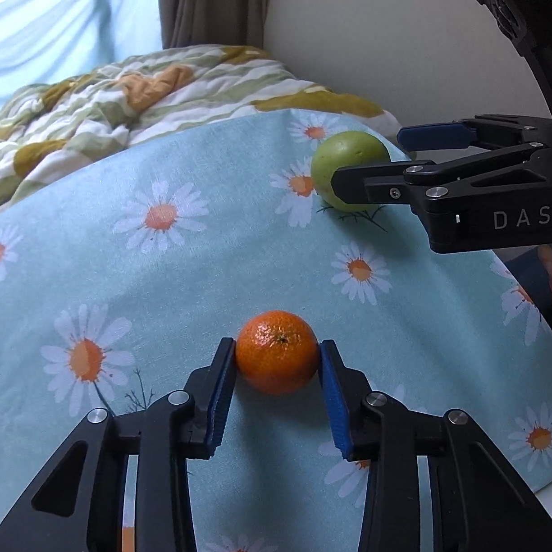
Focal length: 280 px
**The orange mandarin at pixel column 277, row 350: how wide? I need it in mm. Just the number.**
34

**quick check: the apple at pixel column 346, row 150 or the orange mandarin at pixel column 277, row 350 closer to cam?**
orange mandarin

**Please estimate how far the apple at pixel column 346, row 150 lies from the orange mandarin at pixel column 277, row 350. I need it in mm. Just the number.**
116

**Quick one: depth of the daisy-print tablecloth at pixel column 190, row 280? I need it in mm. Just the number.**
145

